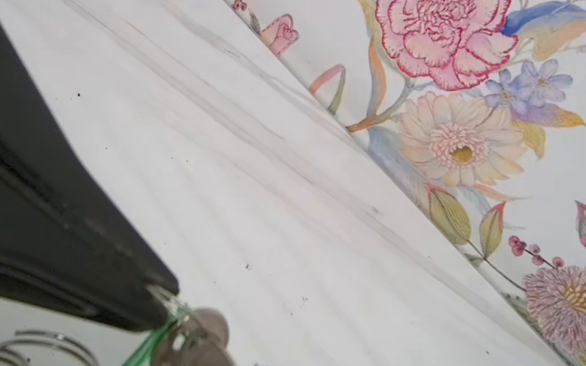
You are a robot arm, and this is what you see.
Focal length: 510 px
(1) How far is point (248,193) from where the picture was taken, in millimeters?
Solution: approx. 444 mm
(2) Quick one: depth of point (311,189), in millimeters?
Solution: approx. 506 mm
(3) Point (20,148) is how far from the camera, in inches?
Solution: approx. 3.1 in
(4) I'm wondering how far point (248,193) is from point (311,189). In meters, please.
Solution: approx. 0.083 m
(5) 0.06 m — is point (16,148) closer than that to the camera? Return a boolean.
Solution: false
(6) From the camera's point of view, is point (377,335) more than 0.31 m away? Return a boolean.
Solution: true
